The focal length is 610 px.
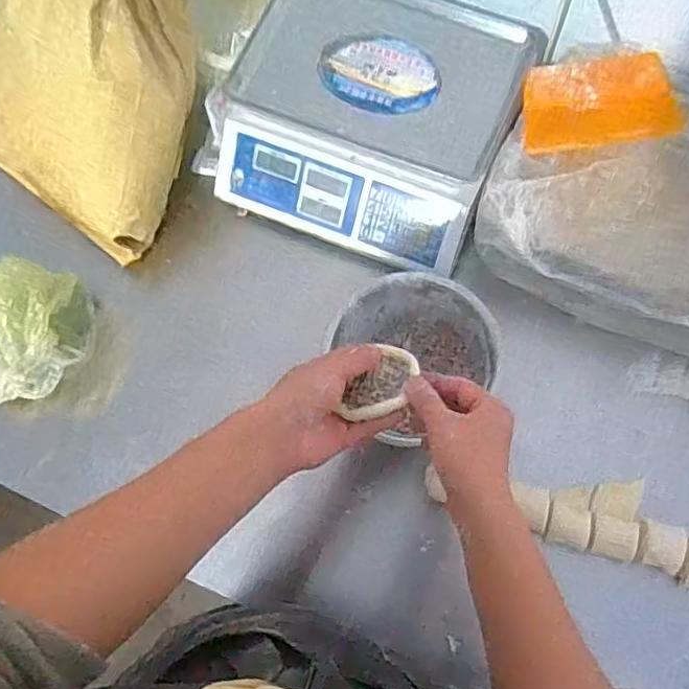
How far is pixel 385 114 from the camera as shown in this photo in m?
0.799

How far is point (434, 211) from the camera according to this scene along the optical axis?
0.774 meters

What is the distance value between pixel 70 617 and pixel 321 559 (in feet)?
2.229

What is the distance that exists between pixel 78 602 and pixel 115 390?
54.8 cm

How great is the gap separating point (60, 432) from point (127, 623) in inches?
21.01

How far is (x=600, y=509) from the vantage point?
67.7 centimetres

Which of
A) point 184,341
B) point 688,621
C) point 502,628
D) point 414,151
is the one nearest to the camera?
point 502,628

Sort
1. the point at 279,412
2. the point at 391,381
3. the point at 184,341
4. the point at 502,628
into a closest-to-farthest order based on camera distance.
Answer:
1. the point at 502,628
2. the point at 279,412
3. the point at 391,381
4. the point at 184,341

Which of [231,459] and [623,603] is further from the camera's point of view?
[623,603]

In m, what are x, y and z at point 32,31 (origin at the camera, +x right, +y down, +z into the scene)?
(-0.340, -0.339, 0.763)

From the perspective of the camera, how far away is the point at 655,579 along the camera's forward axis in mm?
653

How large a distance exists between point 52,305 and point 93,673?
494mm

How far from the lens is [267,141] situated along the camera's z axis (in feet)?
2.723

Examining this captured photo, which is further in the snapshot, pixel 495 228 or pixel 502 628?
pixel 495 228

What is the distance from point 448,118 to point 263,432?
49.8cm

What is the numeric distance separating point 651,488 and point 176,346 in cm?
66.6

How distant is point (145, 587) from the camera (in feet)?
1.315

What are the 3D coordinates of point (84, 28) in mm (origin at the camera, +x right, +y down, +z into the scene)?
(-271, -328, 726)

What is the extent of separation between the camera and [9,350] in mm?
764

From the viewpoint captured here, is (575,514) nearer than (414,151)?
Yes

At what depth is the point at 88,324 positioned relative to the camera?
851 millimetres

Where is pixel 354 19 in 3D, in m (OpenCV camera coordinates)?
(0.018, -0.407, 0.837)

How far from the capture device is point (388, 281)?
0.747 m
